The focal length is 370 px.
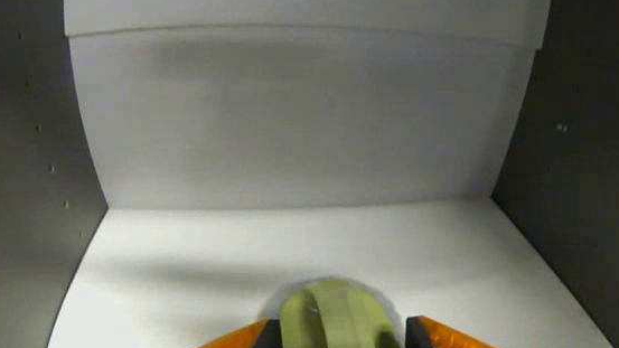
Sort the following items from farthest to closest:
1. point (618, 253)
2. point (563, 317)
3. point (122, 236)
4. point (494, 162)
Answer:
point (494, 162) → point (122, 236) → point (563, 317) → point (618, 253)

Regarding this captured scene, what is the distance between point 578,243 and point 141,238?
1.087 ft

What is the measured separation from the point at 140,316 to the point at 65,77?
189mm

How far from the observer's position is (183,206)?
294mm

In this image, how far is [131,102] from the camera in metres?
0.233

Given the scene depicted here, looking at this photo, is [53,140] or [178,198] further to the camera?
[178,198]

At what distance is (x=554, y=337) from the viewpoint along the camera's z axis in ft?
0.581

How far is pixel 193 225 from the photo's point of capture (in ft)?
0.922

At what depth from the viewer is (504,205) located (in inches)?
11.83

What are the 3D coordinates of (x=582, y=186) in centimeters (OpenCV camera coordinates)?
(19.0, 1.4, 19.8)

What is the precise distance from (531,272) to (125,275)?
0.303 m

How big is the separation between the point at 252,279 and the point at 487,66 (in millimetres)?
250

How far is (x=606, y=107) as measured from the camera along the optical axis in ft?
0.557

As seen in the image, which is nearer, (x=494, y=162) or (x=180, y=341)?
(x=180, y=341)

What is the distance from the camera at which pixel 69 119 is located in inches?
8.50

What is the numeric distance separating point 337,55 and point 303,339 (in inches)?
7.76

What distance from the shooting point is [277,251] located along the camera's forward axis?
0.857 ft

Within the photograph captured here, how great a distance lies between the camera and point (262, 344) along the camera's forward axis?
0.135 metres

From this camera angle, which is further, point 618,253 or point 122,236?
point 122,236

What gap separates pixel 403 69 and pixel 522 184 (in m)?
0.156

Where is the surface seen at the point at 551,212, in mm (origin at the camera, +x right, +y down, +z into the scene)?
(189, 38, 234)

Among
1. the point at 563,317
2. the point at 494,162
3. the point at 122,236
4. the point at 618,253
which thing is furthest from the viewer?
the point at 494,162

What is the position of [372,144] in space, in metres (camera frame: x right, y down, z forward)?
(0.049, -0.026, 0.277)
